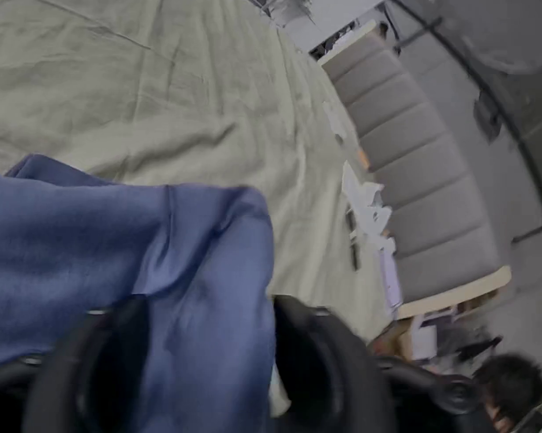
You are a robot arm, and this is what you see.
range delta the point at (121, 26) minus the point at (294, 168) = -7.6 inches
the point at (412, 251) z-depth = 30.3 inches
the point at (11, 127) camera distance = 3.3 inches
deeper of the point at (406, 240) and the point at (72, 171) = The point at (406, 240)
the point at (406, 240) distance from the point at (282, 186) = 26.0 inches
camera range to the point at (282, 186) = 12.6 inches
